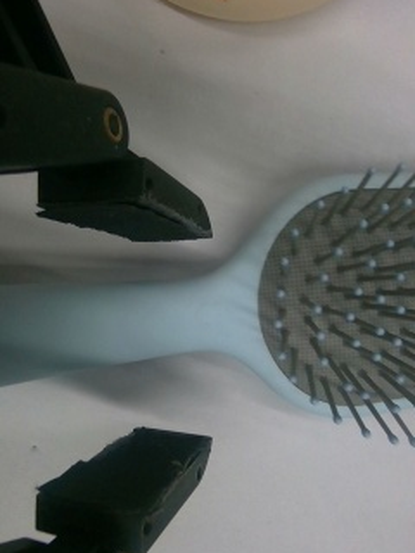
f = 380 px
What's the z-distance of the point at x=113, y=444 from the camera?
roughly 8.6 cm
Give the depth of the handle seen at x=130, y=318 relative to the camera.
roughly 9.5 cm
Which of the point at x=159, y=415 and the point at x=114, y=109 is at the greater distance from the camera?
the point at x=159, y=415
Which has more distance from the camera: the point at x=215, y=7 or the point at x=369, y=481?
the point at x=369, y=481
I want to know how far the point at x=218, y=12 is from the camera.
roughly 10.8 cm
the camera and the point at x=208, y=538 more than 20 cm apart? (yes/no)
no
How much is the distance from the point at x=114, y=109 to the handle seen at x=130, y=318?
roughly 5.0 cm
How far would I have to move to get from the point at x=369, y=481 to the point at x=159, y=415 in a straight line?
roughly 7.8 cm
